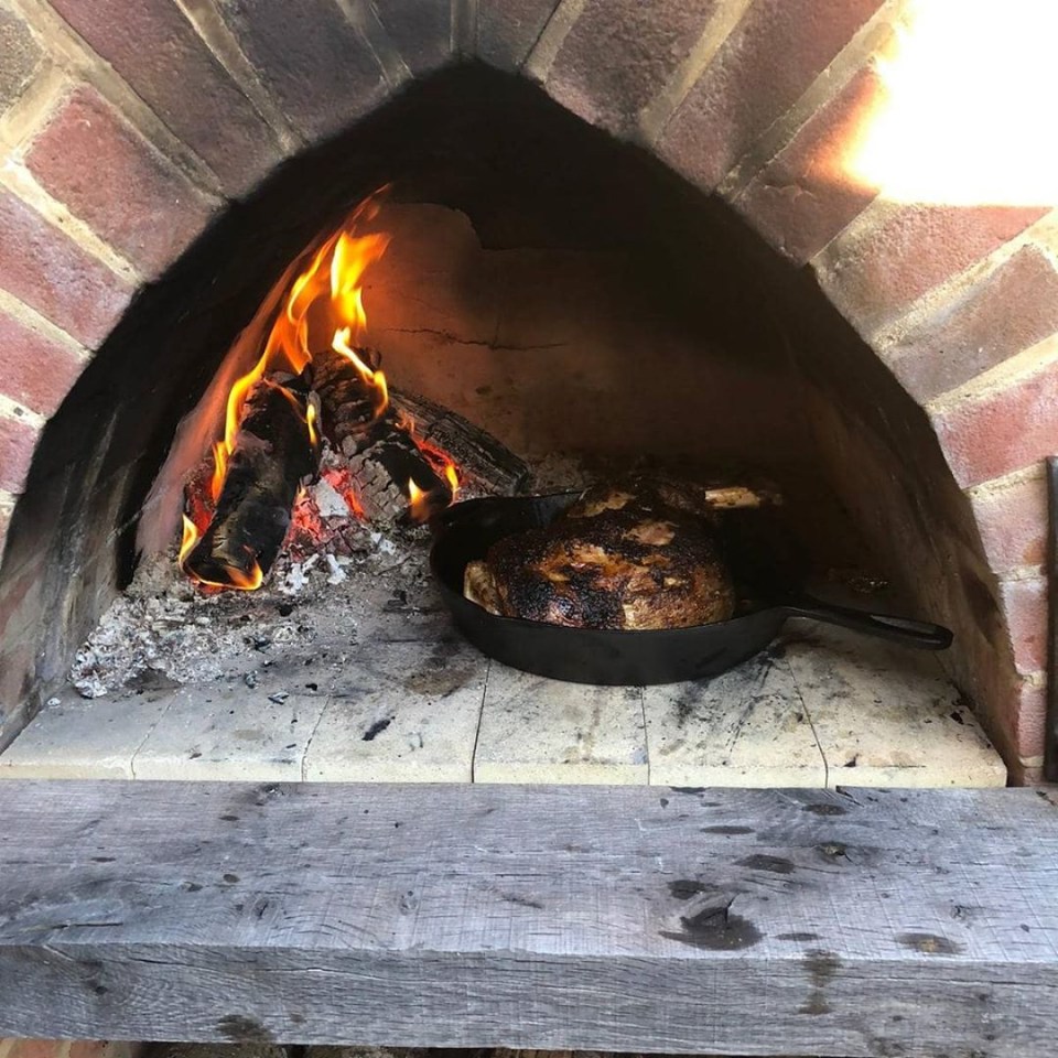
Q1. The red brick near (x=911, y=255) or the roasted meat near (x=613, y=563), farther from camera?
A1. The roasted meat.

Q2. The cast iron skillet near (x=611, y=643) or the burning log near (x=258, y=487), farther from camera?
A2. The burning log.

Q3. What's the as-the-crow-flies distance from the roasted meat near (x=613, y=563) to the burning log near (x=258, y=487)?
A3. 39.0 centimeters.

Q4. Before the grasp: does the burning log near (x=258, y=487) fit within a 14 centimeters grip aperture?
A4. Yes.

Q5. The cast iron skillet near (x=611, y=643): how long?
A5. 40.2 centimeters.

